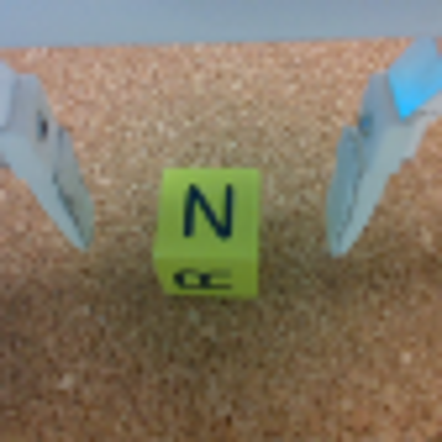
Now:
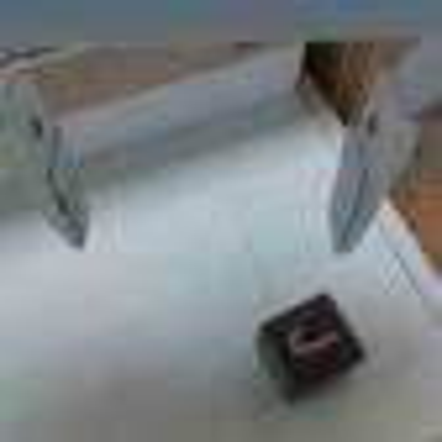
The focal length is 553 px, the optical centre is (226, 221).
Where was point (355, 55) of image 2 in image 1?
out of view
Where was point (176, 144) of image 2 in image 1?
out of view
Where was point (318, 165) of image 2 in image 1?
out of view
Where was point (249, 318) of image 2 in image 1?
out of view
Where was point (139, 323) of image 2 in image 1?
out of view
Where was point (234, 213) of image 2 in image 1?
out of view
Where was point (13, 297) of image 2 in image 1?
out of view
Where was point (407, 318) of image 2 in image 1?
out of view
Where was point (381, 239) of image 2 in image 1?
out of view
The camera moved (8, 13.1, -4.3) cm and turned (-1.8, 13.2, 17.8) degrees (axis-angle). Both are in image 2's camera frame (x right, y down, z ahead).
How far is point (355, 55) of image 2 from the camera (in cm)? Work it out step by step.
Match in image 1: out of view, so can't triangulate
Depth by eye ≈ 32.7 cm
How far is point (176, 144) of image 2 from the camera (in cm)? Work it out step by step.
Match in image 1: out of view, so can't triangulate
Depth by eye ≈ 33.4 cm
